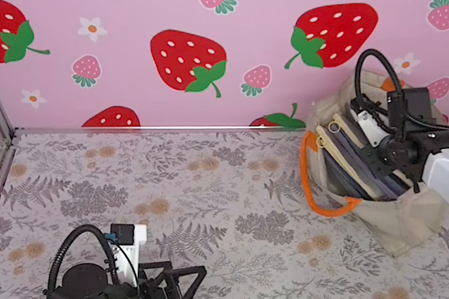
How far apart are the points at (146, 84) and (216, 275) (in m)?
0.501
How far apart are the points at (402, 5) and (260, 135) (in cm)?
43.6
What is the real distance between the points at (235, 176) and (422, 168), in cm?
52.6
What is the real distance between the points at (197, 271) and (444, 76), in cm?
82.7
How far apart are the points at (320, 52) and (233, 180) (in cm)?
35.7
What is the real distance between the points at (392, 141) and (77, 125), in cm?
82.0
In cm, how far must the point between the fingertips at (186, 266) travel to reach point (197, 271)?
5.4
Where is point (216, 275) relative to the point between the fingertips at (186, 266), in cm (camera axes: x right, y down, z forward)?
5.0, 5.8, 20.9
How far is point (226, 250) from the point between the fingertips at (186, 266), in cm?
25.3
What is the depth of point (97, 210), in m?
1.083
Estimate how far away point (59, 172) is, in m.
1.154
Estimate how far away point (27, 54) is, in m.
1.099
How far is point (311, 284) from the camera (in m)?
0.967
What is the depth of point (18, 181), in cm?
113.6
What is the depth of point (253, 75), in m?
1.153
